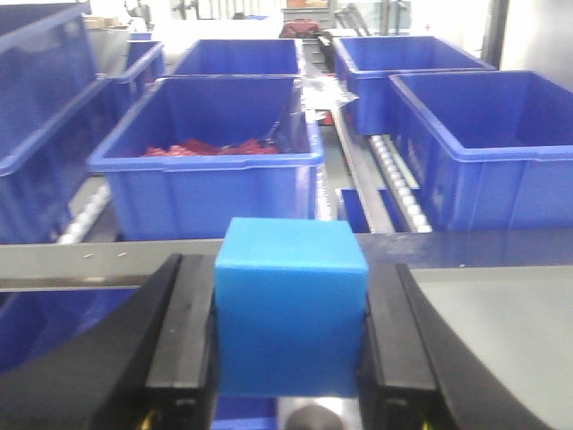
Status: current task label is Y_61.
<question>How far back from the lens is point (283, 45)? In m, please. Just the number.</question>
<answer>1.464</answer>
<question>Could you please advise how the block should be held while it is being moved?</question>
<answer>Gently but firmly, by opposite sides.</answer>
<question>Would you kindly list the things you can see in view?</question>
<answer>A light blue block, dark gripper fingers, several blue bins, metal rails and some red items in a bin.</answer>
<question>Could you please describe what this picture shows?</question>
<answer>A gripper with dark fingers holds a bright blue block in front of a metal frame, with several darker blue bins behind it.</answer>
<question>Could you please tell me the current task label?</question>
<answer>Y_61</answer>
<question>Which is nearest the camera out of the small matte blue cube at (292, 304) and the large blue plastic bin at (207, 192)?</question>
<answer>small matte blue cube</answer>
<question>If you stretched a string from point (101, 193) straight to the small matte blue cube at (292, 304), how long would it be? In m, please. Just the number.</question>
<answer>0.922</answer>
